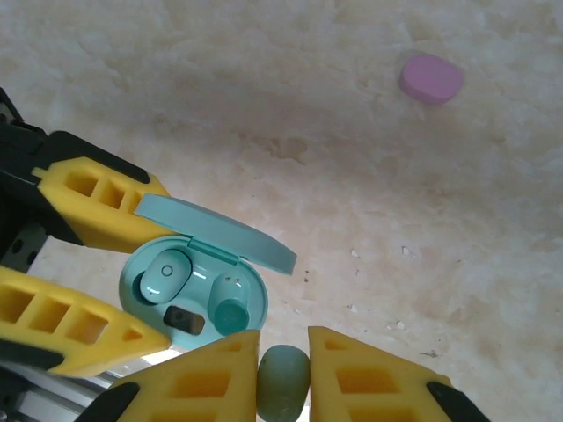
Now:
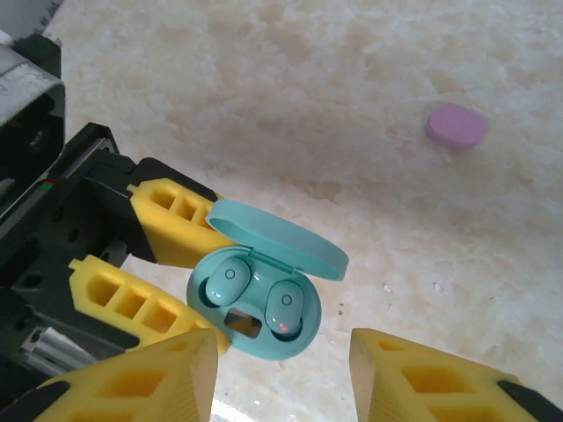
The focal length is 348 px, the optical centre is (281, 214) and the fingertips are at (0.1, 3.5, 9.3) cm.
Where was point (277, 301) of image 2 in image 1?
[220, 295]
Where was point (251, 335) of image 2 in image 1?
[193, 332]
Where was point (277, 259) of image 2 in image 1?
[220, 249]
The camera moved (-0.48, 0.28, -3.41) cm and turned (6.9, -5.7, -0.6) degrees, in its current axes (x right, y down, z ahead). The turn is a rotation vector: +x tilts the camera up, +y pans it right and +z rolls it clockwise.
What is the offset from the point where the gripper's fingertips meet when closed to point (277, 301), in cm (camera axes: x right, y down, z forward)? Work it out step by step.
In image 1: (220, 295)
Lens distortion: small
Without the rotation = (220, 295) rotated by (-6.9, 5.7, 0.6) degrees = (253, 339)
Parallax in y = 339 − 301 = 38 px
Pixels from centre = 339 − 214 = 125 px
Depth = (focal length × move down − pixels from centre × move ahead) / parallax = (348 × 0.28 − 125 × (-3.41)) / 38 = (97.44 − (-426.25)) / 38 = 523.69 / 38 = 13.8 cm
Right of the camera = (x − centre x) × depth / focal length = (277 − 281) × 13.8 / 348 = -0.2 cm
Down from the camera = (y − centre y) × depth / focal length = (301 − 214) × 13.8 / 348 = 3.5 cm
Offset = (right, down, depth) − fingertips = (-0.2, 3.5, 13.8) − (0.1, 3.5, 9.3) = (-0.3, 0.0, 4.5) cm
Would closing now pinch that exact spot? no
